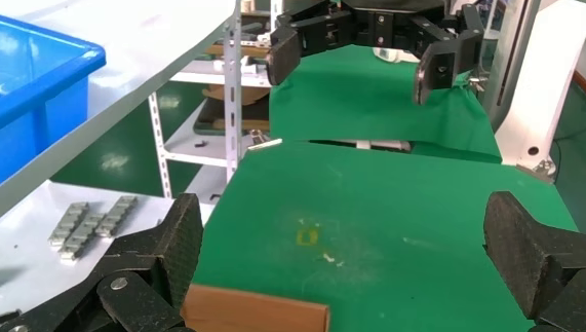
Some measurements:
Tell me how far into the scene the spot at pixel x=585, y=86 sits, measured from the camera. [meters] ~3.56 meters.
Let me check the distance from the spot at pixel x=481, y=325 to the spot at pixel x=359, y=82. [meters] ~0.95 meters.
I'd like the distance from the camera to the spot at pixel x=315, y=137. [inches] ~59 inches.
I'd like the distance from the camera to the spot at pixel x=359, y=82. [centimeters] ~138 centimeters.
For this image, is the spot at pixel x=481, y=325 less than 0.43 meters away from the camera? Nope.
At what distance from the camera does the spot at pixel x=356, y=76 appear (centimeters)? ~138 centimeters.
